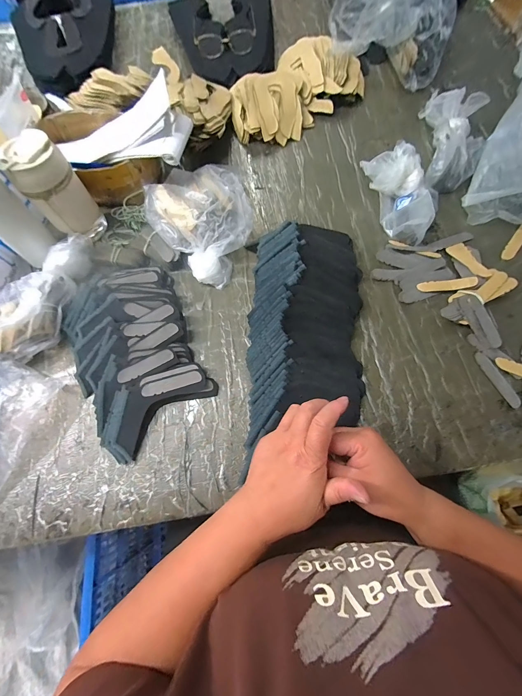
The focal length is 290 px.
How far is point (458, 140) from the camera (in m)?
0.480
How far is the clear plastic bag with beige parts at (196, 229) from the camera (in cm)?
50.1
